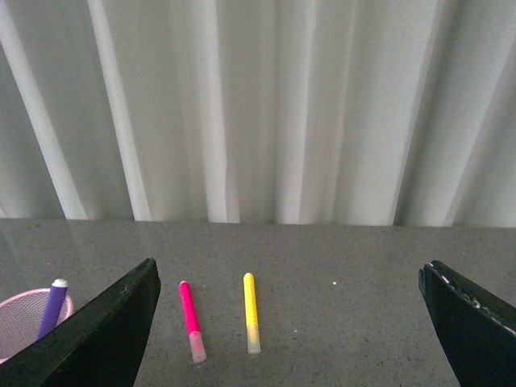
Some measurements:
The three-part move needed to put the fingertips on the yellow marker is 0.017 meters to the left, 0.283 meters down and 0.220 meters forward.
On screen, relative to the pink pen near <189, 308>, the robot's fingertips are higher.
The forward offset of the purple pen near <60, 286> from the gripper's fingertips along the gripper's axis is 0.159 meters.
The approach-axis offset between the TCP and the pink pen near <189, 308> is 0.229 meters.
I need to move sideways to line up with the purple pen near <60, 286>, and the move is 0.211 meters to the left.
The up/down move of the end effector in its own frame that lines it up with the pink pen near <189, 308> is 0.283 meters down.
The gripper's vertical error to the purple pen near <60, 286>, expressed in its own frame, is 0.171 meters down.
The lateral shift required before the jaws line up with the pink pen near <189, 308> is 0.104 meters to the left.
